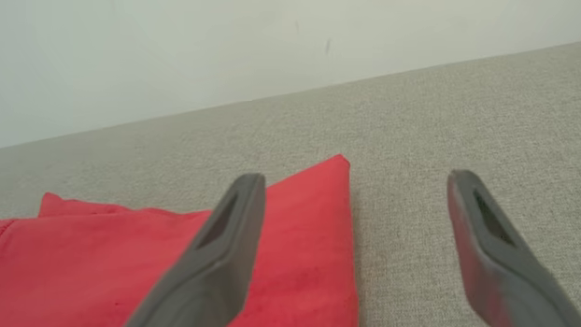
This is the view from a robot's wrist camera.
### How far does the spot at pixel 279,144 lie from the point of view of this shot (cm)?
36.6 centimetres

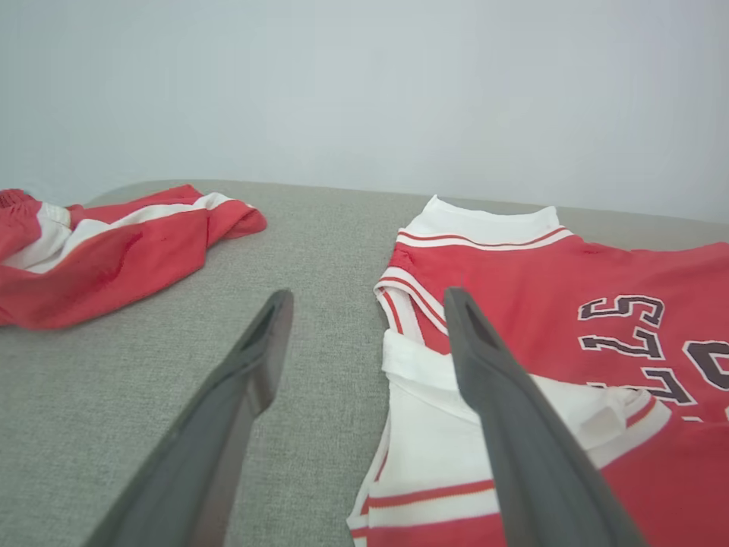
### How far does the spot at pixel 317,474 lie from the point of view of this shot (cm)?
17.3 centimetres

